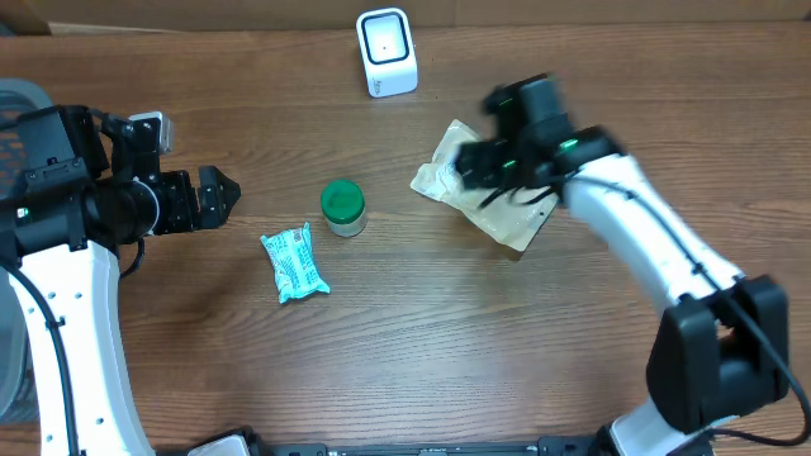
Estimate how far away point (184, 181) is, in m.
0.61
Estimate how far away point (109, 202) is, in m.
0.48
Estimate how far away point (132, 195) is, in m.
0.56
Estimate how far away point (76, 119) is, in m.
0.52
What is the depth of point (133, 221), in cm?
55.6
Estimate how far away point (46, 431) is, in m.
0.39
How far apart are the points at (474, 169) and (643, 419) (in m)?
0.36
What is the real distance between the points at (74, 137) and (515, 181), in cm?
48.9
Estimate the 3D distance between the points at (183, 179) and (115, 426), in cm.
28.7
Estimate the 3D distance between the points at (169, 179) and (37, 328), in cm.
23.5
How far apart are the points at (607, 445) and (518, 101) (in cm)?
42.7
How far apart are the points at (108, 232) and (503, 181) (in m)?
0.47
